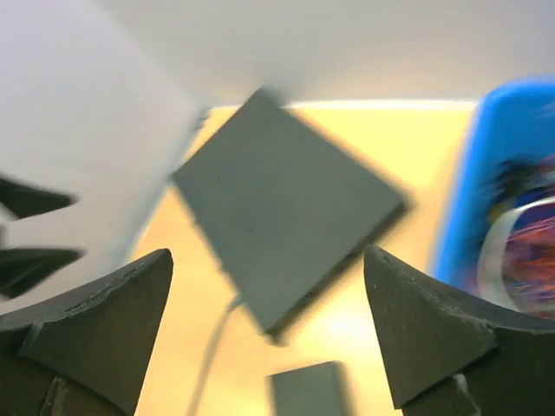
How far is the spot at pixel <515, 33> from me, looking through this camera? ~40.3 cm.
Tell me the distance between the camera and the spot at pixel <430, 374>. ~8.3 cm.
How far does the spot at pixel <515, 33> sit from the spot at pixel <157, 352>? ~70.9 cm.
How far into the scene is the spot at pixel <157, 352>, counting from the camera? ~60.5 cm.
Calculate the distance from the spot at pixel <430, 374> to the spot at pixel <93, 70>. ~83.9 cm.
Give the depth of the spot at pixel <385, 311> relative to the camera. ~11.8 cm.
